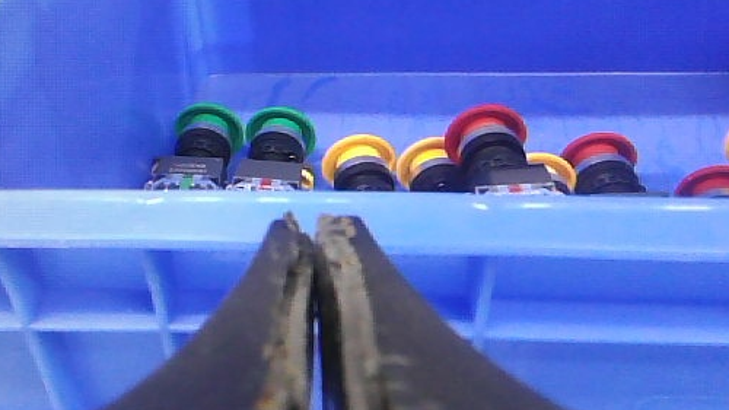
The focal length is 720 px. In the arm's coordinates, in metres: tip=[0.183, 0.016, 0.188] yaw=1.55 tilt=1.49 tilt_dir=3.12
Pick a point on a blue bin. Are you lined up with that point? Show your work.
Blue bin: pixel (35, 47)
Spot straight below the gripper: (308, 311)
Error right in the picture ≈ -0.091 m
Error up in the picture ≈ 0.139 m
Picture right, in the arm's axes = (cos(yaw), sin(yaw)) = (cos(1.55), sin(1.55)) = (0.021, 1.000)
Picture up, in the arm's axes = (-sin(yaw), cos(yaw)) = (-1.000, 0.021)
Move = error right * picture right + error up * picture up = -0.091 * (0.021, 1.000) + 0.139 * (-1.000, 0.021) = (-0.141, -0.088) m
New position = tip + move = (0.183, 0.016) + (-0.141, -0.088) = (0.042, -0.072) m
Length of the move = sqrt((-0.141)^2 + (-0.088)^2) = 0.166 m
Lined up (within 0.02 m)? 0.166 >= 0.02, so no
